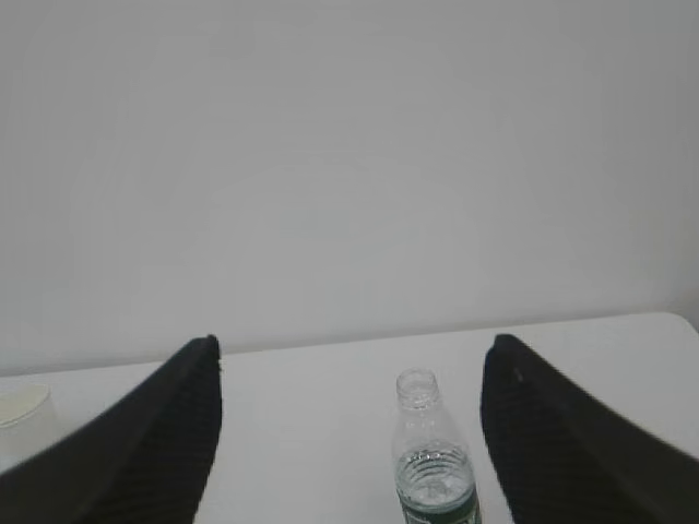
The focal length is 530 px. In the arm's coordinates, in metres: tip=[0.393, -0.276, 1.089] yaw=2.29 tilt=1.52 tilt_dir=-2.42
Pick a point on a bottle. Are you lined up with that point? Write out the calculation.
Bottle: pixel (435, 483)
Spot straight below the gripper: below the picture
Gap right in the picture ≈ 0.035 m
Gap up in the picture ≈ 0.167 m
Picture right, in the arm's axes = (cos(yaw), sin(yaw)) = (cos(2.29), sin(2.29)) = (-0.659, 0.752)
Picture up, in the arm's axes = (-sin(yaw), cos(yaw)) = (-0.752, -0.659)
Move = gap right × picture right + gap up × picture up = 0.035 × (-0.659, 0.752) + 0.167 × (-0.752, -0.659) = (-0.149, -0.084) m
New position = tip + move = (0.393, -0.276) + (-0.149, -0.084) = (0.244, -0.360) m
Length of the move = √((-0.149)² + (-0.084)²) = 0.171 m
Lined up (within 0.02 m)? 0.171 ≥ 0.02, so no
